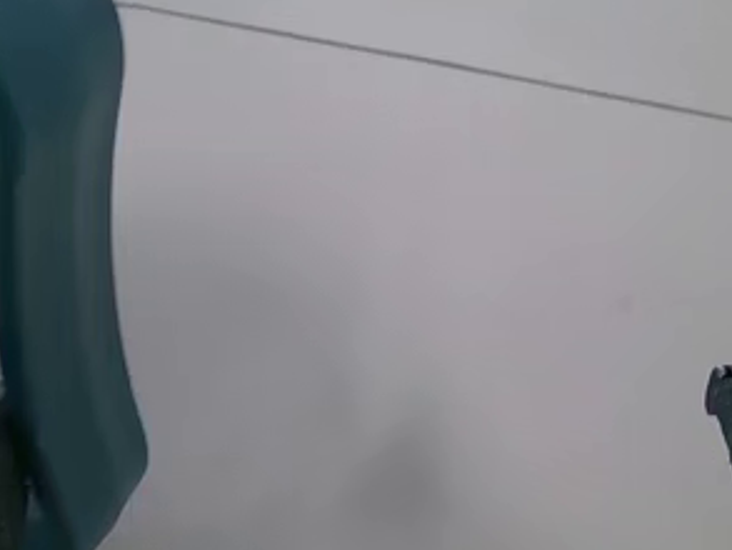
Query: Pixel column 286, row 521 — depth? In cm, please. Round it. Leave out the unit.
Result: 13
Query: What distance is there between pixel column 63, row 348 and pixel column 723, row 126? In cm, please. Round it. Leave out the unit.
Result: 20
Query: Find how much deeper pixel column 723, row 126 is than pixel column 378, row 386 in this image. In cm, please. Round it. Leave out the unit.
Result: 10
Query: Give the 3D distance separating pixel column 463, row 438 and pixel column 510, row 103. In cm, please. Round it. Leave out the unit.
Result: 11
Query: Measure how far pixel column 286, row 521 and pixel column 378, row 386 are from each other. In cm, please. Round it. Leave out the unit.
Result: 3
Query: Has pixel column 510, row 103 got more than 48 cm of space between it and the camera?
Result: Nope.
